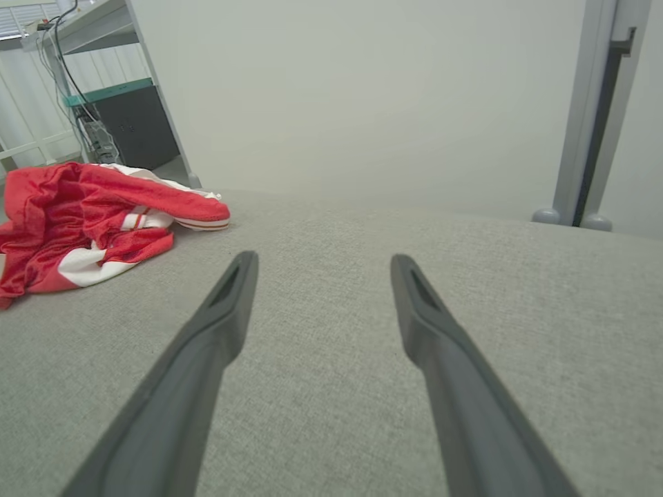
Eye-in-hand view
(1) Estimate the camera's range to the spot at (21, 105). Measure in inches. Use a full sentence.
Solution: Looking through the camera, the spot at (21, 105) is about 82.8 inches away.
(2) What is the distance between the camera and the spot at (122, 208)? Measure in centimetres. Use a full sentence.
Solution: The camera sees the spot at (122, 208) at a depth of 34.6 centimetres.
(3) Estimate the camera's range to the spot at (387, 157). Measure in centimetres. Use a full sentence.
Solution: In this image, the depth of the spot at (387, 157) is roughly 65.0 centimetres.
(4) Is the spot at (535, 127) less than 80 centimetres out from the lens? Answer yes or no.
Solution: yes
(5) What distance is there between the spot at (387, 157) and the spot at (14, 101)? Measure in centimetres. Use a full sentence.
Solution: As the crow flies, the spot at (387, 157) to the spot at (14, 101) is 270.0 centimetres.
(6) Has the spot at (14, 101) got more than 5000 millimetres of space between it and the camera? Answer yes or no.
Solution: no
